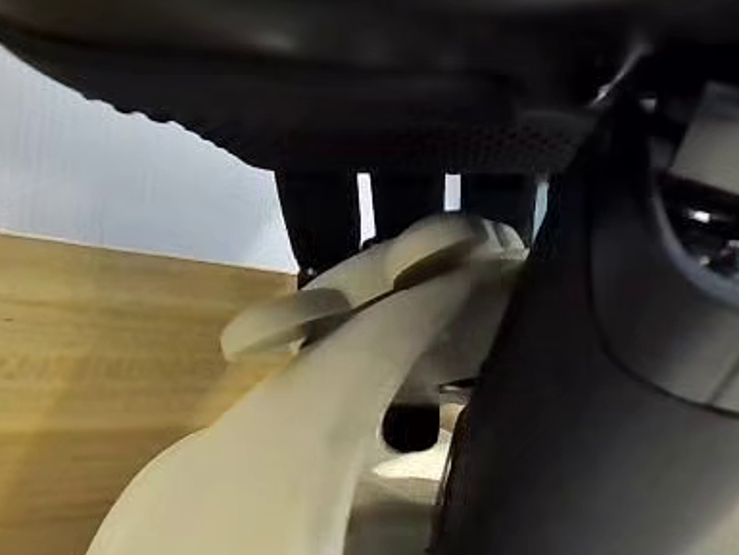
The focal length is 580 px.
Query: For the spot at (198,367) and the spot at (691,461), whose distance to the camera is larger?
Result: The spot at (198,367)
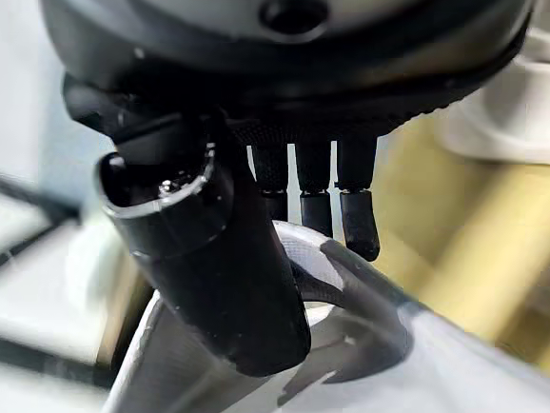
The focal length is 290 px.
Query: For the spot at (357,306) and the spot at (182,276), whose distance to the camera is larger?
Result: The spot at (357,306)
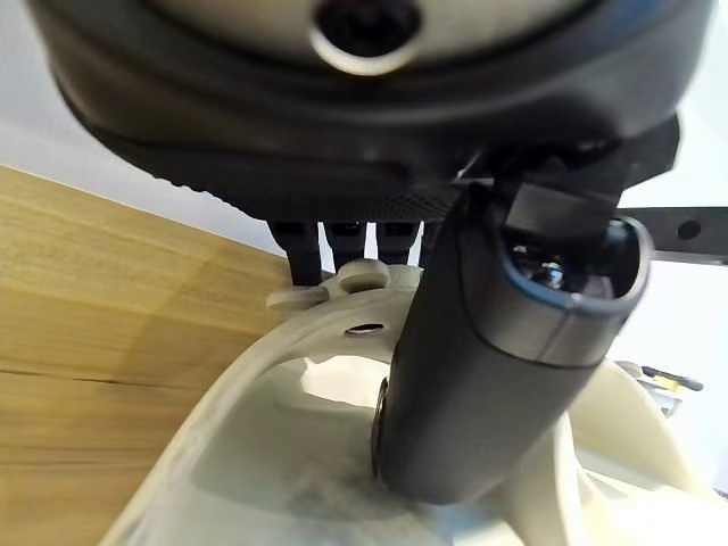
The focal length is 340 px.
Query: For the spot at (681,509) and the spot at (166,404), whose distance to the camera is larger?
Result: The spot at (166,404)
